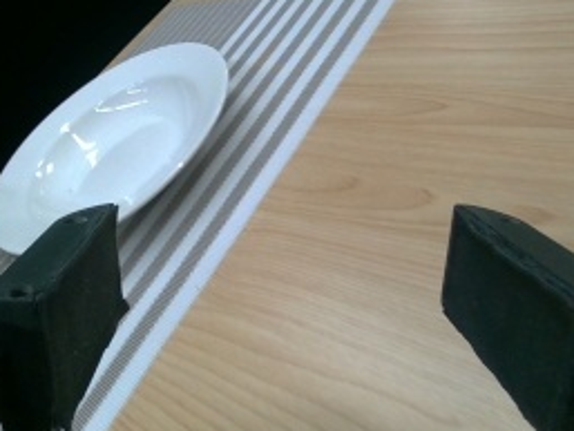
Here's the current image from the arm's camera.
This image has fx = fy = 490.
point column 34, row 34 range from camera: 103.5 cm.
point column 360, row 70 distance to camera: 33.0 cm.
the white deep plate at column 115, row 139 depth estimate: 40.1 cm.
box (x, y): Not in this picture.
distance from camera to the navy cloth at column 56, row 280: Not in this picture.
